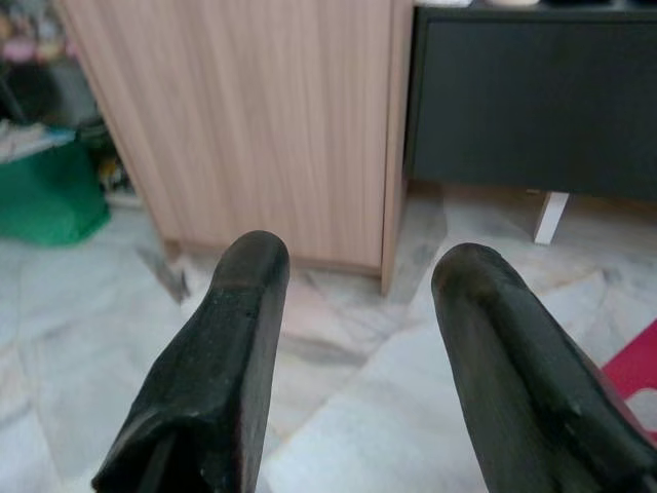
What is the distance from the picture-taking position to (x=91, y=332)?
88.9 cm

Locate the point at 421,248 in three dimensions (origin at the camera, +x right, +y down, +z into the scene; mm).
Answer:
(231, 14, 1038)

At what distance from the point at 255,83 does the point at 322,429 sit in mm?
596

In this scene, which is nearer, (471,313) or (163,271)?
(471,313)

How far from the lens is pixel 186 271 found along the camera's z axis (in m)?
1.018

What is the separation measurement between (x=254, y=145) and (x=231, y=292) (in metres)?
0.717

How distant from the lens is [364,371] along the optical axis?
787mm

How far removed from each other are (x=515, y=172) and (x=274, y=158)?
0.492 meters

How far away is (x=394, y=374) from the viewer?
778mm

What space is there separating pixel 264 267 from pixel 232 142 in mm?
723

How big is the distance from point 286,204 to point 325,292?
234mm

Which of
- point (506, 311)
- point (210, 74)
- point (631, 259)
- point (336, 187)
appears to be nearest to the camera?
point (506, 311)

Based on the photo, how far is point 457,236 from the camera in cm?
106.5

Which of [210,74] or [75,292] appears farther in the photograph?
[75,292]

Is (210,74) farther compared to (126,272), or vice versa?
(126,272)

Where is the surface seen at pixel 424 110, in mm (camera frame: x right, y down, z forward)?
(185, -258, 800)

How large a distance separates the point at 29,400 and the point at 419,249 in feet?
2.913

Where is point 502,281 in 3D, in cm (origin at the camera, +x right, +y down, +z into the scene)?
(3.4, 0.8, 8.1)

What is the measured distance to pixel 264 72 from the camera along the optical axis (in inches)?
25.92

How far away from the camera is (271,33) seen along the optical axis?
24.18 inches

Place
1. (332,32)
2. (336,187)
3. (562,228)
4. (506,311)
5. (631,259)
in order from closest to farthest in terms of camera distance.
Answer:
(506,311)
(332,32)
(336,187)
(631,259)
(562,228)

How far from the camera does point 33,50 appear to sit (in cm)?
103.9

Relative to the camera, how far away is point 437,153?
852mm
